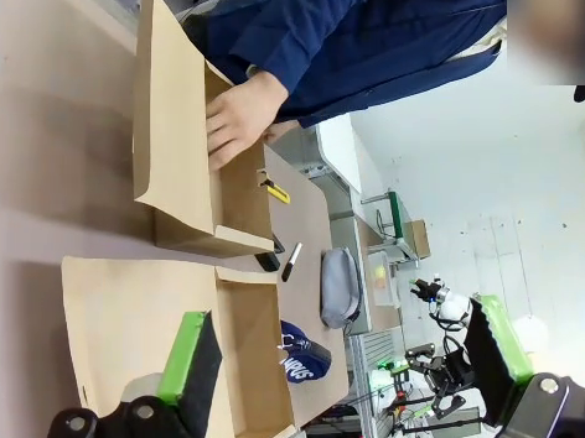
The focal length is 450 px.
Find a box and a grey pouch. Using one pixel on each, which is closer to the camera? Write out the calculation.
Box: pixel (210, 212), depth ≈ 51.1 cm
Grey pouch: pixel (341, 291), depth ≈ 113.7 cm
Comparison: 51.1 < 113.7
Closer: box
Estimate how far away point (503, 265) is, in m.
3.471
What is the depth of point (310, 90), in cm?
90.1
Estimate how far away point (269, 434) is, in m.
0.569
